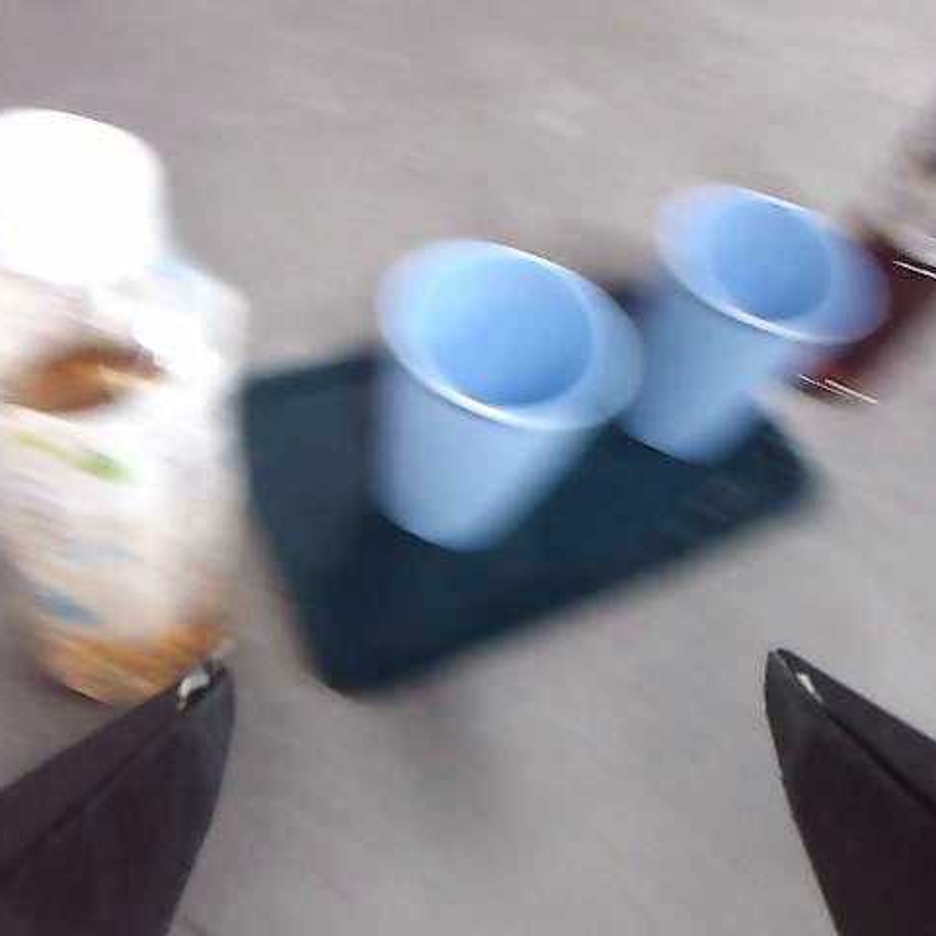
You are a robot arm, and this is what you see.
1. Say left or right: where is the gripper relative to the bottle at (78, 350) in the picture?
Right
2. The gripper stays where it is. In which sideways direction in the picture should the cap at (61, 199) be moved to line up with it?
Right
3. To bring the bottle over to the cap at (61, 199), does the robot need to move it down or up in the image?
Up
4. After the gripper moves 10 cm in its pointing direction, are the fingertips short of the point level with the cap at (61, 199)? Write 1 for yes and 0 for no.
0
